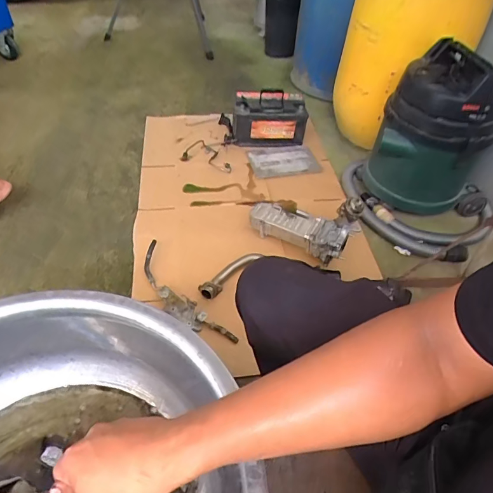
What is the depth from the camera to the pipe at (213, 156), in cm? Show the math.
Edges: (181, 155), (231, 168)
Real size parallel to the image plane ≈ 21.7 cm
Size in the image = √((231 − 181)² + (168 − 155)²) = 52 px
Focal length ≈ 390 px
Distance from the camera = focal length × real size ÷ size in the image = 390 × 21.7 ÷ 52 = 162.8 cm
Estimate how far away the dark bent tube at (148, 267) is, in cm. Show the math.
Edges: (153, 239), (153, 288)
Real size parallel to the image plane ≈ 15.3 cm
Size in the image = 288 − 239 = 49 px
Distance from the camera = focal length × real size ÷ size in the image = 390 × 15.3 ÷ 49 = 121.8 cm
